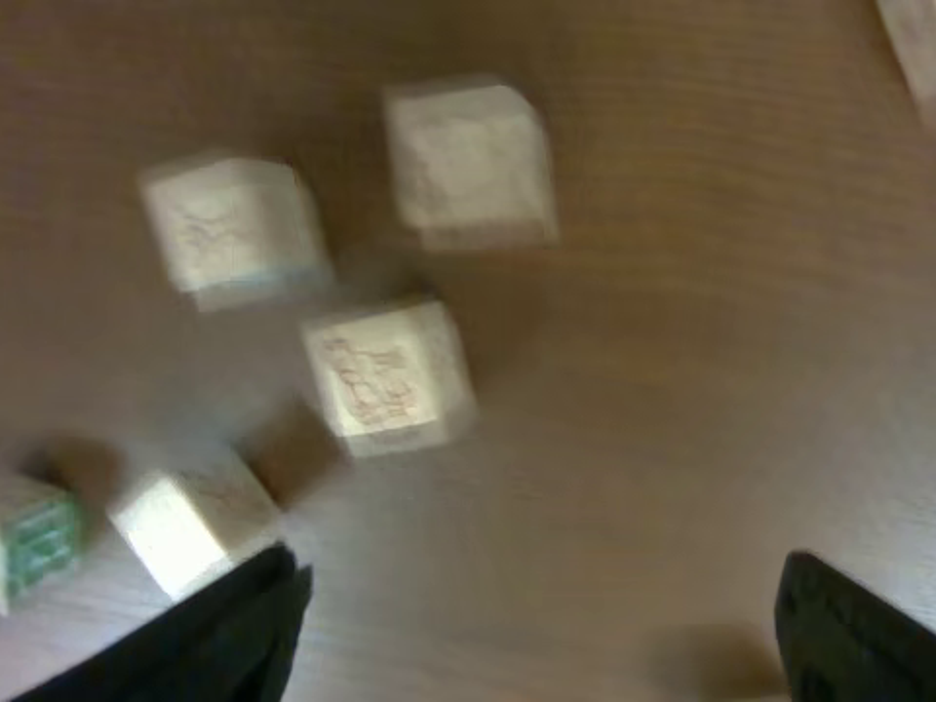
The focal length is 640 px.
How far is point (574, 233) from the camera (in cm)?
18.0
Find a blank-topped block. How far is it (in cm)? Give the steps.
Location: (233, 213)
Opposite edges: (161, 244), (313, 206)
Span in the image = sqrt((313 - 161)**2 + (244 - 206)**2) = 157 px
True span ~ 4.3 cm
Distance = focal length * true span / span in the image = 640 * 4.3 / 157 = 17.5 cm
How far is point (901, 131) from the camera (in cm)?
15.8
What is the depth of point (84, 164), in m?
0.212
